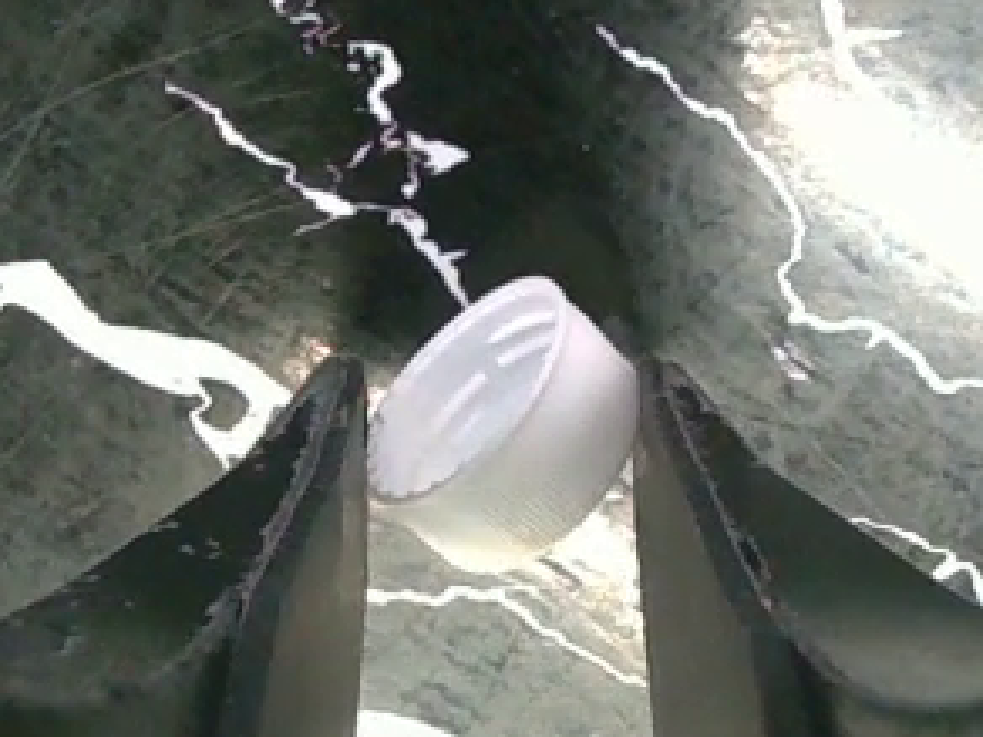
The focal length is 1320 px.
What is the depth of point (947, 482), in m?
0.16
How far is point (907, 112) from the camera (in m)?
0.15
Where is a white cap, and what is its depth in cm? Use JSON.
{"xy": [499, 435], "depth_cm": 12.8}
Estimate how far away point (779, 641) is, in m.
0.07
